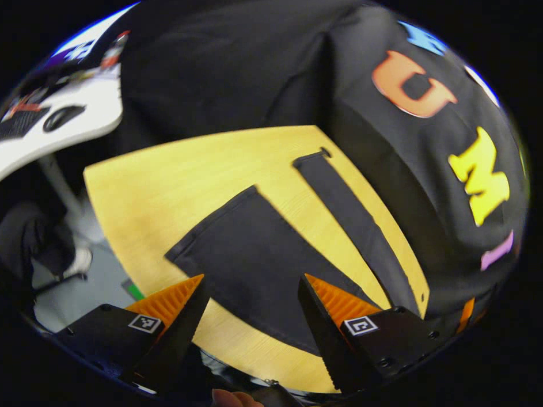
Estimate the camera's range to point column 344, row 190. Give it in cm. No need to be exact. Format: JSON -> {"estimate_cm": 48}
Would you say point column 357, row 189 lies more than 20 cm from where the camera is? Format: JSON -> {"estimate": true}
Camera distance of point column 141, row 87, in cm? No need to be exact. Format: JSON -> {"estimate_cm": 38}
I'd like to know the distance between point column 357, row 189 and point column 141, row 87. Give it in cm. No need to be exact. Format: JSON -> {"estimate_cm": 83}
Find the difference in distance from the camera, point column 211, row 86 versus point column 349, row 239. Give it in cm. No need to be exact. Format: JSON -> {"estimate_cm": 13}
